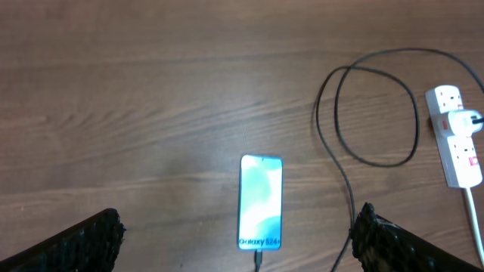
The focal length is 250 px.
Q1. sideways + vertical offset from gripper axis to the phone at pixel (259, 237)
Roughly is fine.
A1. 3 cm to the right, 27 cm down

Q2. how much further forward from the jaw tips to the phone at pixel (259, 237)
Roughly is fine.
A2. 23 cm

